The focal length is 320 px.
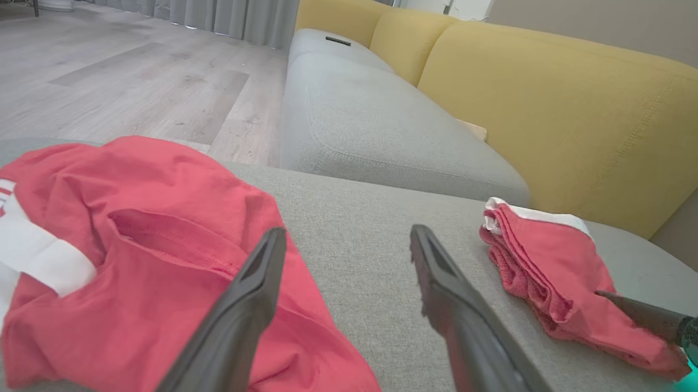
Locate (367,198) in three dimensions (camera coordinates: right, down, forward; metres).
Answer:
(0.022, 0.003, 0.388)

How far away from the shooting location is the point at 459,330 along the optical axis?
0.07m

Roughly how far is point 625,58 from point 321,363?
0.90m

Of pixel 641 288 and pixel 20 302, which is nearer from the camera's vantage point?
pixel 20 302

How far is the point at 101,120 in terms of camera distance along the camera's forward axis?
1.10 m

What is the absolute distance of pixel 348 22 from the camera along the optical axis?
2.56 meters

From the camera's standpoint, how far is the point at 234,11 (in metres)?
3.12

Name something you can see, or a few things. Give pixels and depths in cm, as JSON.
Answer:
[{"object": "grey sofa seat", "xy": [351, 118], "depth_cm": 71.2}, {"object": "red cloth", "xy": [146, 252], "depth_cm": 16.9}]

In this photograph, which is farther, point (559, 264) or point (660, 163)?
point (660, 163)

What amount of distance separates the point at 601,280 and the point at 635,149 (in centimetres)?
49.5

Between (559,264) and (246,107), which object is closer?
(559,264)

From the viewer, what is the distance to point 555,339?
25.2 cm

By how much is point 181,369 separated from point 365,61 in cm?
163.8

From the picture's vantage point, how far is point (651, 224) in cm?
74.2

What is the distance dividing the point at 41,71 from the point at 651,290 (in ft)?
6.75

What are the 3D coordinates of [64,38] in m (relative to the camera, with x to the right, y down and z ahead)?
(-1.658, -0.923, 1.781)

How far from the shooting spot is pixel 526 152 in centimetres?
84.8

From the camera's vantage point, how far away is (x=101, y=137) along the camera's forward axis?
100.8 cm
